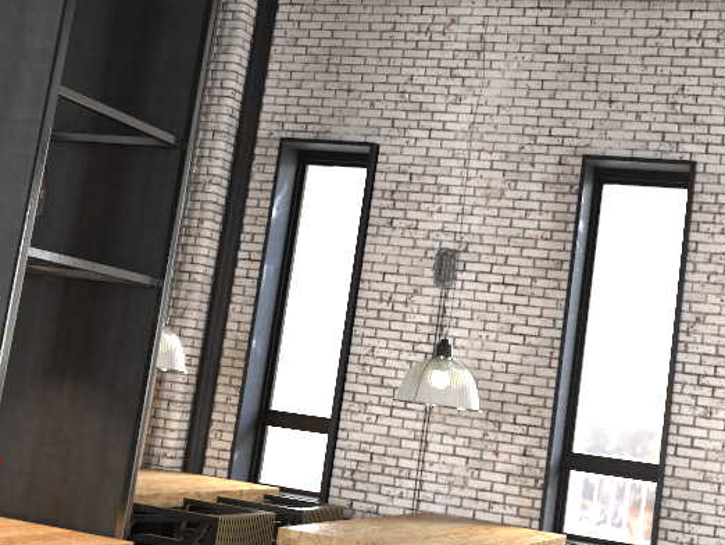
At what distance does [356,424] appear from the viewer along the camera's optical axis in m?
9.06

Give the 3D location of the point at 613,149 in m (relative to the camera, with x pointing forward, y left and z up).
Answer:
(8.56, -1.77, 0.87)

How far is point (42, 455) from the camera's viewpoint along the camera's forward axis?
567 centimetres

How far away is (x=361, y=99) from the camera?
31.0 ft

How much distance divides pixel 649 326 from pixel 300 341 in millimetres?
2729

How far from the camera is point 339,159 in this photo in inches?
381

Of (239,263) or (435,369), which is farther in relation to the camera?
(239,263)

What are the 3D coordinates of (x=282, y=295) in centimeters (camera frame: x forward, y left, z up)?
(974, 62, -18)

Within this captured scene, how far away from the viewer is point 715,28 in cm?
838

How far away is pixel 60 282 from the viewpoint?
5770 millimetres

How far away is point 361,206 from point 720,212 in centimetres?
264

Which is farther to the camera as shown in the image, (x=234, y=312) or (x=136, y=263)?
(x=234, y=312)

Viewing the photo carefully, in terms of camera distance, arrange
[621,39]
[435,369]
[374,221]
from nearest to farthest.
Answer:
[435,369]
[621,39]
[374,221]

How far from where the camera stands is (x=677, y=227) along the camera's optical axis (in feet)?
28.2

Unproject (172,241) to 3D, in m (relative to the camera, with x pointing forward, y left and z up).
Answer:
(5.52, 0.83, 0.14)

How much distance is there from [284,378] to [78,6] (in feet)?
14.2

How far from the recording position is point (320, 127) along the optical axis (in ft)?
31.3

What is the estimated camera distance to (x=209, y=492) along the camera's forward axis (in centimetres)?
805

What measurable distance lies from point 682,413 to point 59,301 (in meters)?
4.30

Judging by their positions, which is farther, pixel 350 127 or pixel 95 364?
pixel 350 127

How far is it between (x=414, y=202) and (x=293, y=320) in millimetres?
1414

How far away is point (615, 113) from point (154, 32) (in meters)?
3.95

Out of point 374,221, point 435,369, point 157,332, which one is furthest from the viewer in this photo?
point 374,221
